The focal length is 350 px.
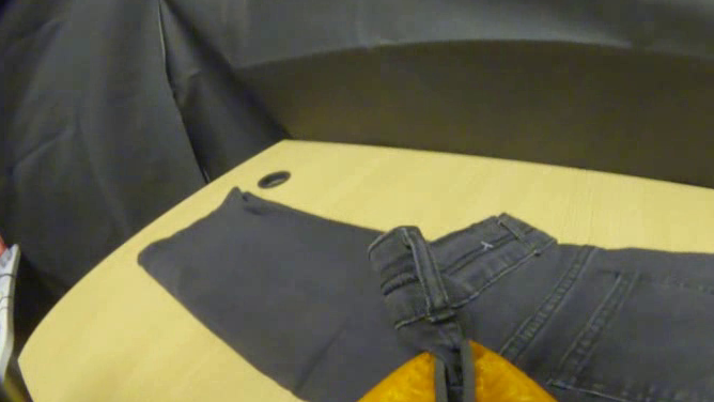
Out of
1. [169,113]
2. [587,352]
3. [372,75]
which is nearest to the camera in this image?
[587,352]

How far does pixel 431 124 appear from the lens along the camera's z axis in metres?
0.49

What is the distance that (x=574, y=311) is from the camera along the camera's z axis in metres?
0.19

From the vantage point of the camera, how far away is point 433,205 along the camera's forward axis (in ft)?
1.31

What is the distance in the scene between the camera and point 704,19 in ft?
0.54

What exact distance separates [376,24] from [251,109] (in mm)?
325

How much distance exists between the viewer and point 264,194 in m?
0.52

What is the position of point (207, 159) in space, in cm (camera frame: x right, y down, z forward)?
(-35.1, -10.5, 73.6)

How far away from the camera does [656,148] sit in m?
0.31

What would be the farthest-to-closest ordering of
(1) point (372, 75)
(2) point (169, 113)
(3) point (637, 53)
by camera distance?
(2) point (169, 113) → (1) point (372, 75) → (3) point (637, 53)

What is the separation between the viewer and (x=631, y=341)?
0.15m

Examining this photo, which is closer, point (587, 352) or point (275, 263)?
point (587, 352)

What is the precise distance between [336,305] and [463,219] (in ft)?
0.58

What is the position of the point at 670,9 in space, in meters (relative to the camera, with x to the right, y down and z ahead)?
(0.303, -0.244, 0.187)

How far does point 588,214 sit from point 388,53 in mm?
354

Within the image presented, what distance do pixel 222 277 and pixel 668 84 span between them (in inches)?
21.92

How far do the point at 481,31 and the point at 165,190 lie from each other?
2.296 feet

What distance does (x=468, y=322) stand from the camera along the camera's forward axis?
211mm

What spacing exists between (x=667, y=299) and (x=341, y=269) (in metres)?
0.28

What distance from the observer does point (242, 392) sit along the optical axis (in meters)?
0.22

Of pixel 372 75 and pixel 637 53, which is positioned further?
pixel 372 75

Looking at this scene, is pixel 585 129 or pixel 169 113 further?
pixel 169 113

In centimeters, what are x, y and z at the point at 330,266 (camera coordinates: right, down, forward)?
(-2.7, 7.0, 32.3)
